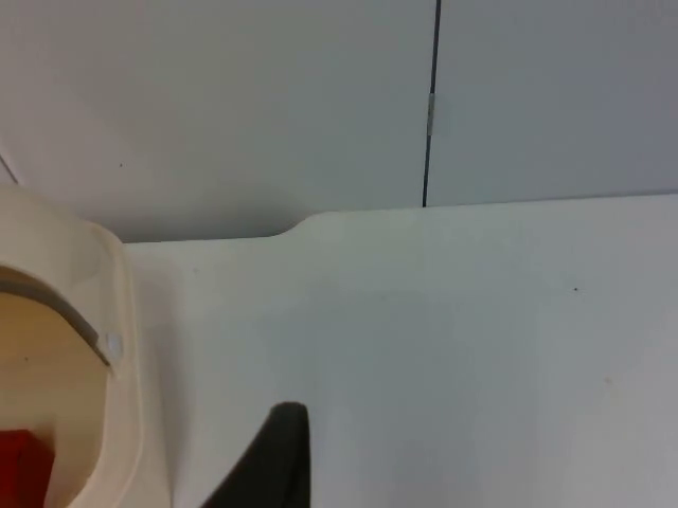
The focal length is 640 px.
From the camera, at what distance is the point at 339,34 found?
1.648 ft

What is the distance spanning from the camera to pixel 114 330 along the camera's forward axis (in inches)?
16.68

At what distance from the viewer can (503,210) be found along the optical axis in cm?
66.5

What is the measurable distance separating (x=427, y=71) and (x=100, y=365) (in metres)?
0.34

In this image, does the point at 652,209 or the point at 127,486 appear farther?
the point at 652,209

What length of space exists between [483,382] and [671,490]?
0.16 meters

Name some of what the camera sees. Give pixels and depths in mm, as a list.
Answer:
- red block (21,466): 486 mm

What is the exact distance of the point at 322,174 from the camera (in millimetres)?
631

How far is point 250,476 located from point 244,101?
50.5 cm

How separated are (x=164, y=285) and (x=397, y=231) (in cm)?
23.8

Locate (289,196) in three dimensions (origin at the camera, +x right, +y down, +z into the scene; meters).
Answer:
(-0.049, -0.078, 0.658)

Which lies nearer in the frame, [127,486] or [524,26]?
[127,486]

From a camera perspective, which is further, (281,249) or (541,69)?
(281,249)

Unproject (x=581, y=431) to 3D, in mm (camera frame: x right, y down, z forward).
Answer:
(193, 126, 516)

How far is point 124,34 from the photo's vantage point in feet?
1.64

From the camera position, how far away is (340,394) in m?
0.55

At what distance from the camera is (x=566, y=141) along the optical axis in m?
0.60

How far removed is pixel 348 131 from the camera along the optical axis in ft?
1.92
